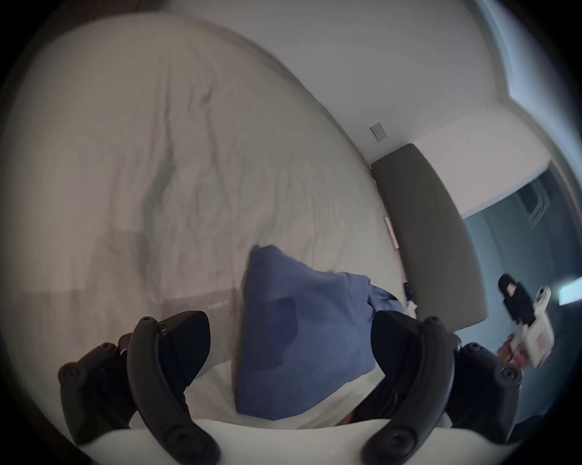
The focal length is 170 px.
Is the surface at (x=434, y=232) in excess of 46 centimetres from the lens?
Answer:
yes
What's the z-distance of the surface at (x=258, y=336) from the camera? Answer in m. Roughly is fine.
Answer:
0.13 metres from the camera.
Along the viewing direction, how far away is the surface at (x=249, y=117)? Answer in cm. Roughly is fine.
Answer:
Depth: 26 centimetres.
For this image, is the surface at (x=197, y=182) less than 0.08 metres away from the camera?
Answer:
no
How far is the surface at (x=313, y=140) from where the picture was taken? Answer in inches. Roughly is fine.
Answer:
About 18 inches.
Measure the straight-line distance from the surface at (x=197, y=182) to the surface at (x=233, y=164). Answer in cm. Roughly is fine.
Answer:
Around 6 centimetres.
